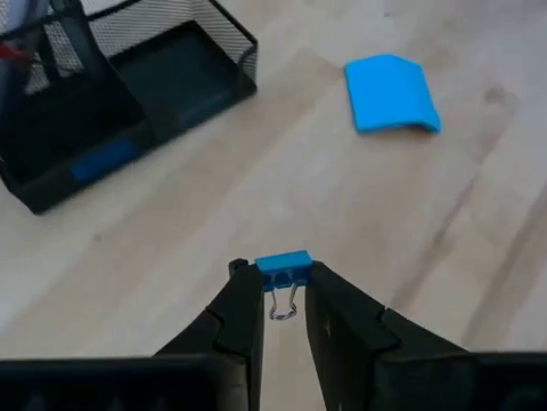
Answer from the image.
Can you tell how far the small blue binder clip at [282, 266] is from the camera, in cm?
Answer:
9.7 centimeters
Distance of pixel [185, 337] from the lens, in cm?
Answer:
6.2 centimeters
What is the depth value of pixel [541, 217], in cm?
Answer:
30.2 centimeters
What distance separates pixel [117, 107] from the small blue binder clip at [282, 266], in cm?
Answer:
25.3 centimeters
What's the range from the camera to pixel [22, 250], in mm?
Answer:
247 millimeters
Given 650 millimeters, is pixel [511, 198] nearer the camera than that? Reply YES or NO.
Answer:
YES
